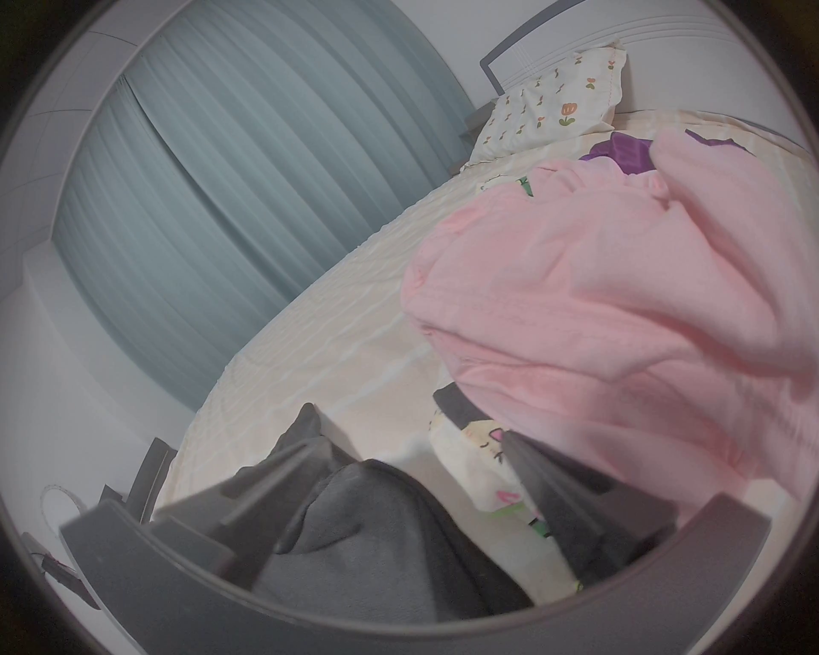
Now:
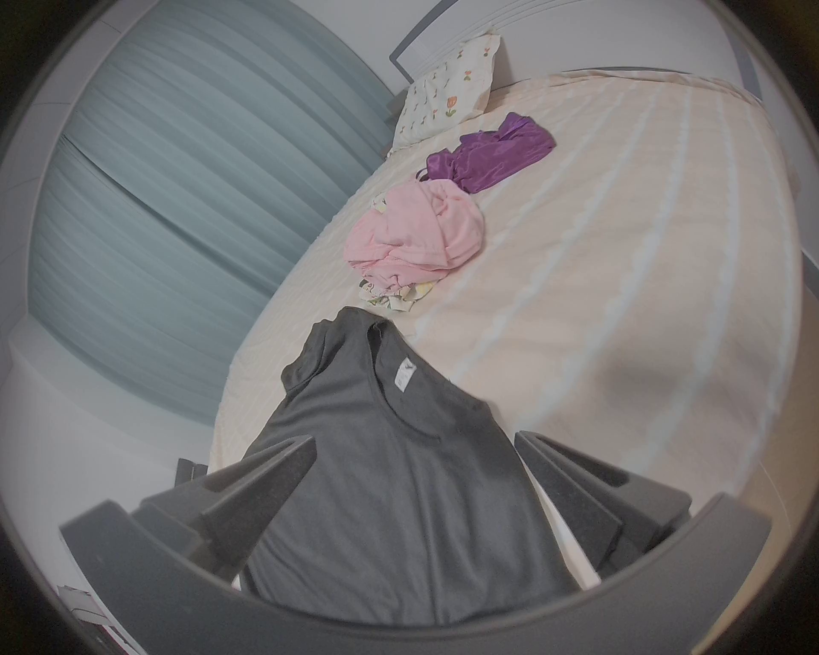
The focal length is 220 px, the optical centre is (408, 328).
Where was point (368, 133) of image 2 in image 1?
[440, 144]
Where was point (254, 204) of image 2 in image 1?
[296, 192]
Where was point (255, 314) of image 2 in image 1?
[269, 316]
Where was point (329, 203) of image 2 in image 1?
[380, 211]
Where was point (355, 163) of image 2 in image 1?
[420, 174]
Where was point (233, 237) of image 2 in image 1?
[264, 224]
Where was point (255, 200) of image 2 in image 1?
[298, 188]
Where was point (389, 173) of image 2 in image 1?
[468, 183]
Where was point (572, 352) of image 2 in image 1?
out of view
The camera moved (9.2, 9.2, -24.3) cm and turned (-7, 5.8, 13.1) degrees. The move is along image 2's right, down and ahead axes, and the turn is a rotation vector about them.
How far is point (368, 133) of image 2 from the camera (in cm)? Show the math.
Match in image 1: (440, 144)
Lens distortion: too large to triangulate
Depth by eye ≈ 118.3 cm
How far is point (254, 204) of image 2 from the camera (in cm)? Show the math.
Match in image 1: (296, 192)
Lens distortion: too large to triangulate
Depth by eye ≈ 109.4 cm
